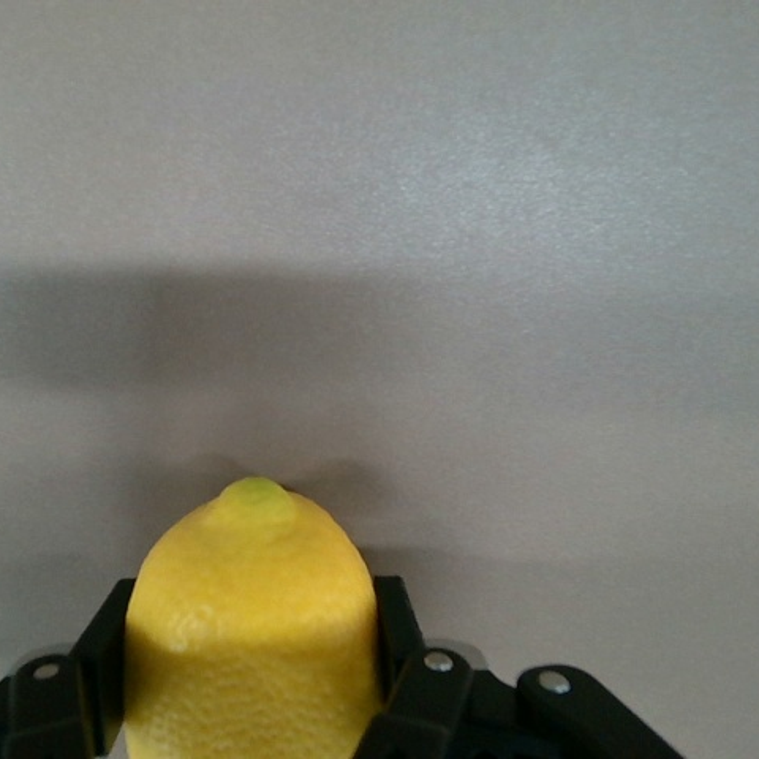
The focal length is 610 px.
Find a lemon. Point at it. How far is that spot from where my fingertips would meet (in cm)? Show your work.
Where the fingertips would meet: at (259, 604), depth ≈ 16.4 cm
Lemon: at (252, 612), depth ≈ 11.7 cm
Ahead = object depth - fingertip depth = 11.7 - 16.4 = -4.7 cm
Right of the fingertips ≈ 0.2 cm
Down from the fingertips ≈ -1.6 cm
Distance = √(ahead² + right² + down²) = √((-4.7)² + 0.2² + (-1.6)²) = 5.0 cm
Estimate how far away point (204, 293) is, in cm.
15.5
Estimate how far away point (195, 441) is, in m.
0.163
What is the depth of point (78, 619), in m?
0.175
